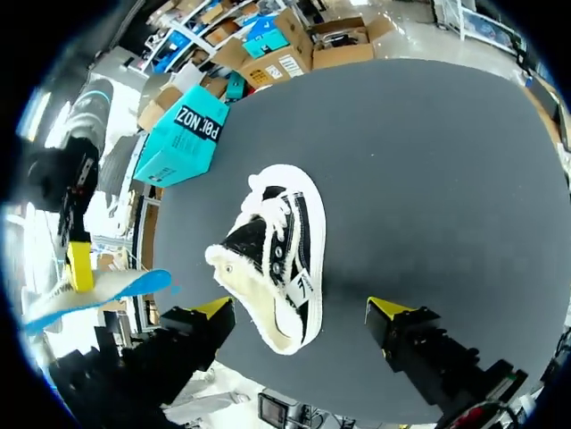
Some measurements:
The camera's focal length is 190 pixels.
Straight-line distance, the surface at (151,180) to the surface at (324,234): 0.634 meters.
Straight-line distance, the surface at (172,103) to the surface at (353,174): 1.702 meters.
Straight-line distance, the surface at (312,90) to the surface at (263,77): 1.214 meters.
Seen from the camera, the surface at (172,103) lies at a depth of 1.055 meters.
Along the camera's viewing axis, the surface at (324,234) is 0.241 meters out.
